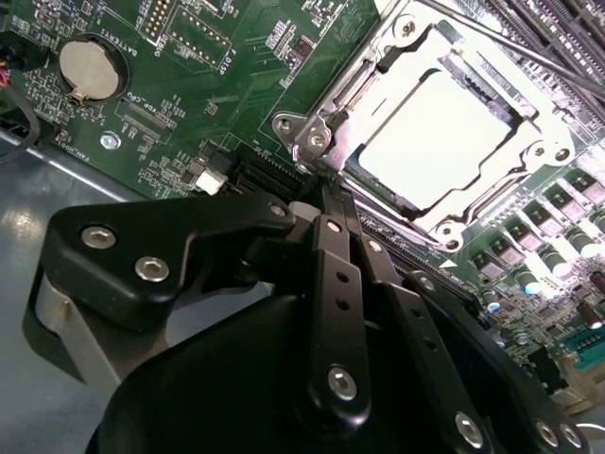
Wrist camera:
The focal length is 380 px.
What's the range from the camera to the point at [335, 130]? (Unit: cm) Maybe 13.8 cm.
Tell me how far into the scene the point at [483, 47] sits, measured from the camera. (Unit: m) Looks like 0.124 m.
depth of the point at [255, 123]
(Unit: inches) It's about 5.7 in away.
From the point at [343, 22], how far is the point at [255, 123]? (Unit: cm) Close to 4.7 cm.
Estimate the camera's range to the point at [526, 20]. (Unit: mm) 119 mm, roughly.
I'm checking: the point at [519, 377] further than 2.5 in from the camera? Yes
